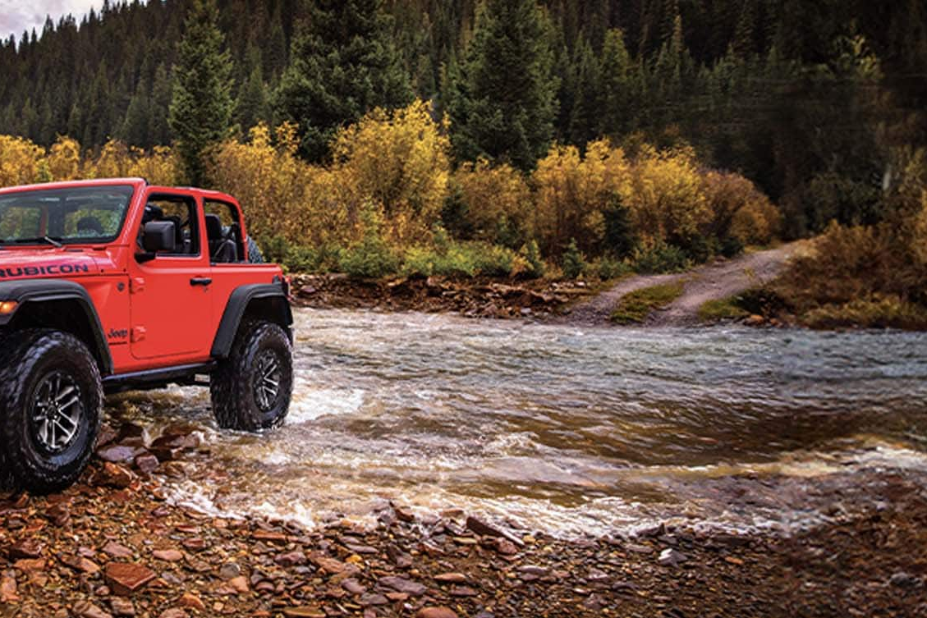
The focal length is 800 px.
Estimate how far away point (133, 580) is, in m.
4.043
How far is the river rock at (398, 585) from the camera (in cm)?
420.3
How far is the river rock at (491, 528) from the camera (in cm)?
504.7
